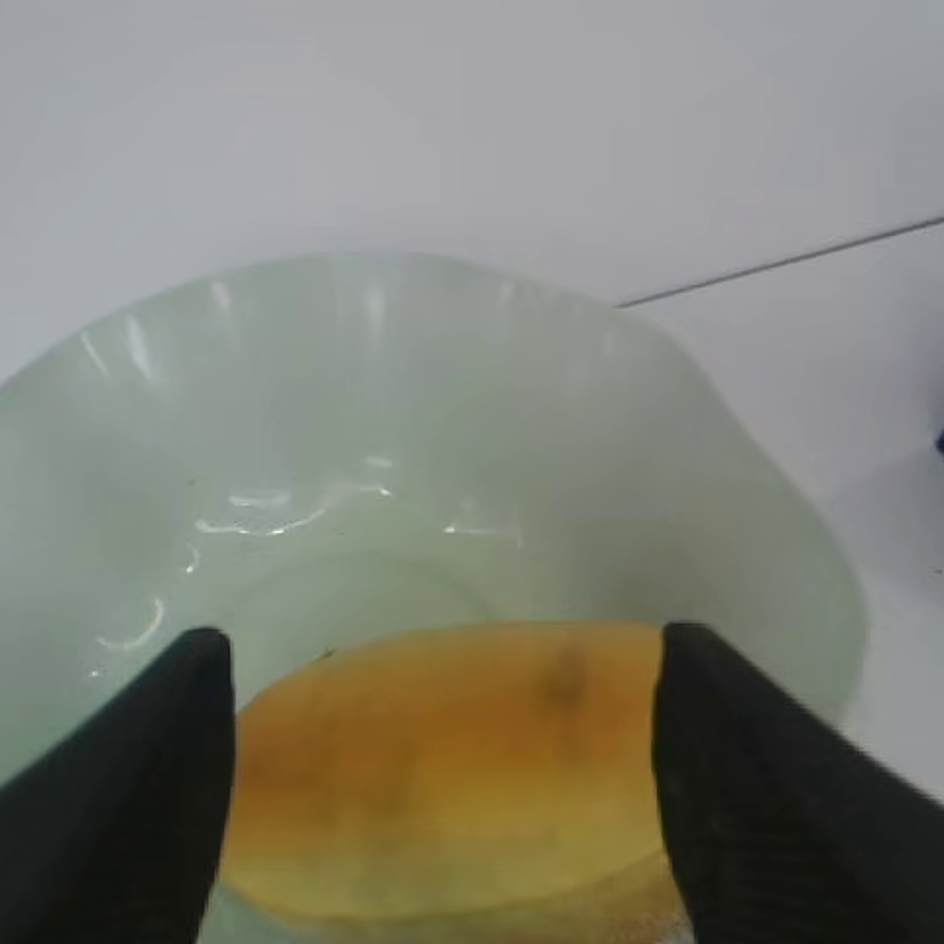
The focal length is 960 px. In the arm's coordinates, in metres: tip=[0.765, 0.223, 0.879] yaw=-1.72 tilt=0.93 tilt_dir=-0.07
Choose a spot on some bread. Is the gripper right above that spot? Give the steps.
Bread: at (443, 789)
Spot straight below the gripper: (469, 790)
Offset right in the picture ≈ -0.004 m
Offset up in the picture ≈ 0.001 m
Picture right, in the arm's axes = (cos(yaw), sin(yaw)) = (cos(-1.72), sin(-1.72)) = (-0.149, -0.989)
Picture up, in the arm's axes = (-sin(yaw), cos(yaw)) = (0.989, -0.149)
Move = offset right · picture right + offset up · picture up = -0.004 · (-0.149, -0.989) + 0.001 · (0.989, -0.149) = (0.002, 0.004) m
Target = tip + move = (0.765, 0.223) + (0.002, 0.004) = (0.767, 0.227) m
Length of the move = √(0.002² + 0.004²) = 0.004 m
Lined up (within 0.02 m)? 0.004 < 0.02, so yes
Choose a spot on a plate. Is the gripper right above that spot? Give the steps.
Plate: at (32, 533)
Spot straight below the gripper: (469, 790)
Offset right in the picture ≈ -0.104 m
Offset up in the picture ≈ 0.065 m
Picture right, in the arm's axes = (cos(yaw), sin(yaw)) = (cos(-1.72), sin(-1.72)) = (-0.149, -0.989)
Picture up, in the arm's axes = (-sin(yaw), cos(yaw)) = (0.989, -0.149)
Move = offset right · picture right + offset up · picture up = -0.104 · (-0.149, -0.989) + 0.065 · (0.989, -0.149) = (0.080, 0.093) m
Target = tip + move = (0.765, 0.223) + (0.080, 0.093) = (0.845, 0.316) m
Length of the move = √(0.080² + 0.093²) = 0.123 m
Lined up (within 0.02 m)? 0.123 ≥ 0.02, so no
